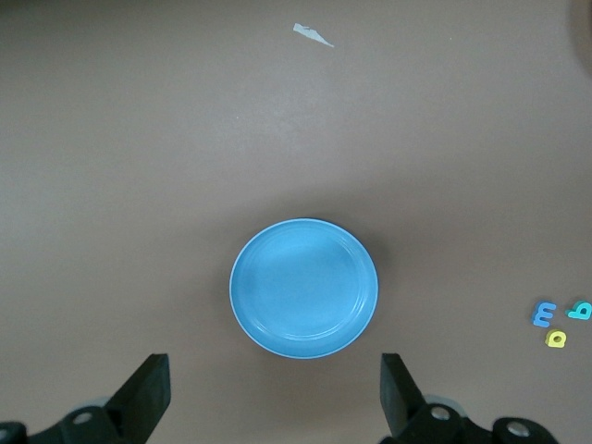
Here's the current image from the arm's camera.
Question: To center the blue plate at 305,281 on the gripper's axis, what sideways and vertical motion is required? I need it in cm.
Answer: 1.9 cm right; 4.3 cm down

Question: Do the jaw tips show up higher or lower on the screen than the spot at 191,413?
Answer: higher

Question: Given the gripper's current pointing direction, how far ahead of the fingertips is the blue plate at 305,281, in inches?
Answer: 12.9 in

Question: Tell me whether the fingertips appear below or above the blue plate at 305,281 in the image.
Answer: below

